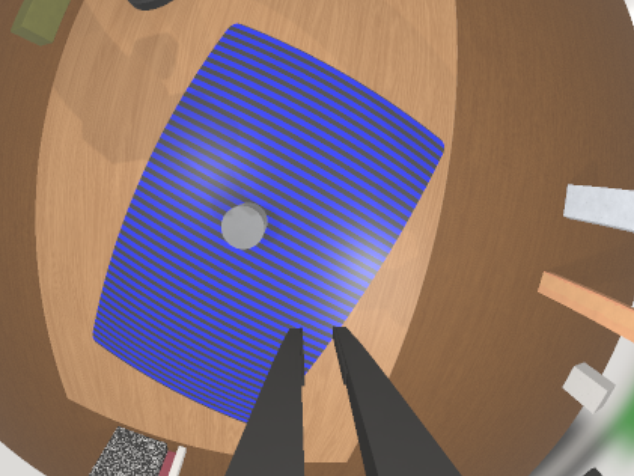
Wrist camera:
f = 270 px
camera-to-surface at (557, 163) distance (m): 1.22
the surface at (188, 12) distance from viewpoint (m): 0.22
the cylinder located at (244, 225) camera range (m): 0.24
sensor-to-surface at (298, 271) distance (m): 0.29
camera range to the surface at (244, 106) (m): 0.25
